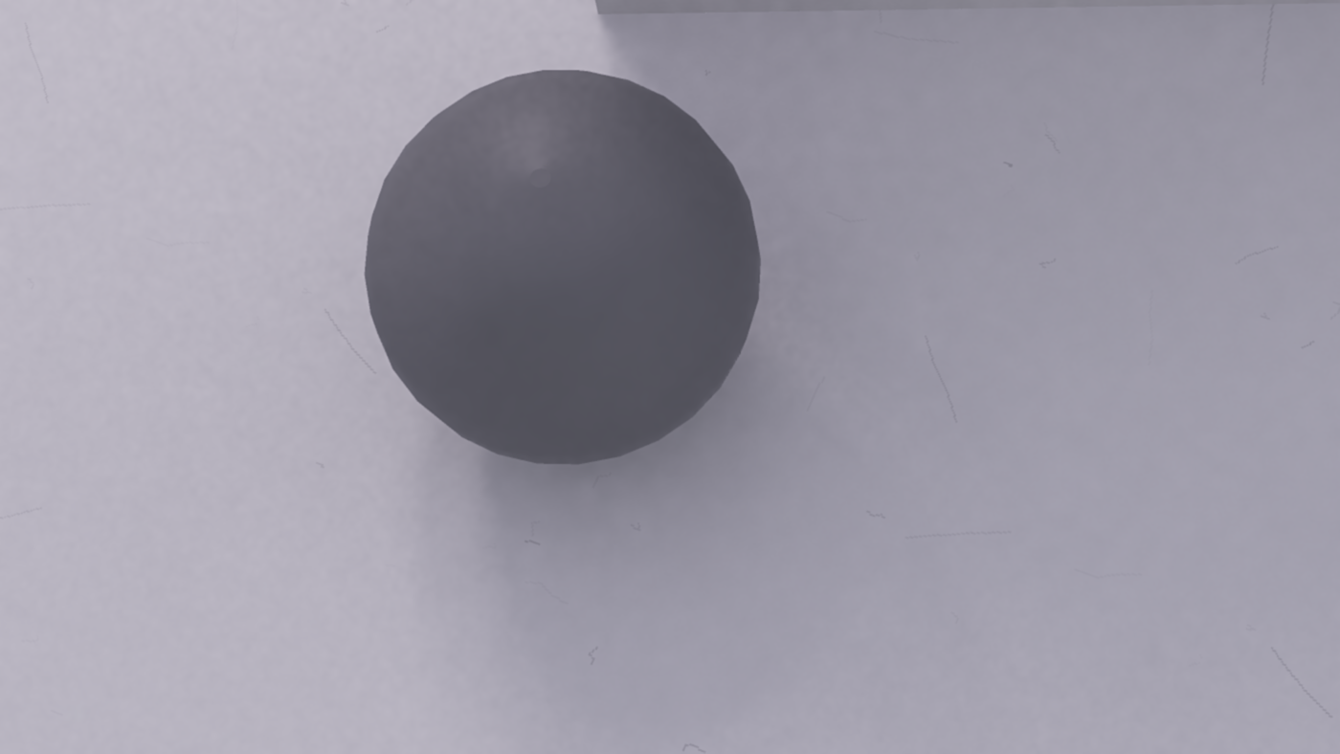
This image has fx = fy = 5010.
Prompt: How far back from the lens is the spot at pixel column 502, row 193? (Unit: centimetres)
Response: 69.3 centimetres

Prompt: How far is the ball near column 563, row 266 located from the spot at pixel column 722, row 232? (Unit: centimetres)
Response: 2.6 centimetres

Prompt: Is the camera more than 150 centimetres away from the ball near column 563, row 266?
Response: no

